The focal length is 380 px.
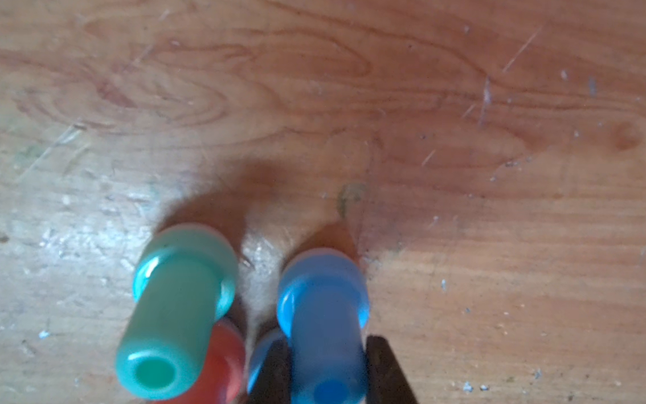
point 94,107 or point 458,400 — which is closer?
point 94,107

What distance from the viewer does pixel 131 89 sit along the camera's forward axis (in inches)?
3.64

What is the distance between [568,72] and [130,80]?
4.53 inches

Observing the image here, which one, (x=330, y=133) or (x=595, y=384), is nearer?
(x=330, y=133)

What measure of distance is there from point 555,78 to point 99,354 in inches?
6.08

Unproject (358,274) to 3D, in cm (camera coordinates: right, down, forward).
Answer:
(1.0, 1.8, 11.1)

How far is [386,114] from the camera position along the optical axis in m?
0.101

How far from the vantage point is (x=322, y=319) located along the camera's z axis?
96mm

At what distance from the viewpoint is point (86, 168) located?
0.100 m

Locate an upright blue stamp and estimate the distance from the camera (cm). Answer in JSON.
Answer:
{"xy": [322, 305], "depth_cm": 10.0}

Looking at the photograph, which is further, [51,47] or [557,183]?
[557,183]

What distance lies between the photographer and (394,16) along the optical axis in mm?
90

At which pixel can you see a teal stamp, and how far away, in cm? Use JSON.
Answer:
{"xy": [180, 312], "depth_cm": 8.8}

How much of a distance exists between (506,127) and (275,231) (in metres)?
0.072

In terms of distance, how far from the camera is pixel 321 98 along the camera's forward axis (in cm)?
9.8

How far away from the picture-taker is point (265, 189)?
0.107 meters

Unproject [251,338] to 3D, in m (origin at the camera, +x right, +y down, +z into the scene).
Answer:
(-0.023, 0.039, 0.130)

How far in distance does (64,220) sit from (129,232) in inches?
0.65

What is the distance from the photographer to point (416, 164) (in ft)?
0.356
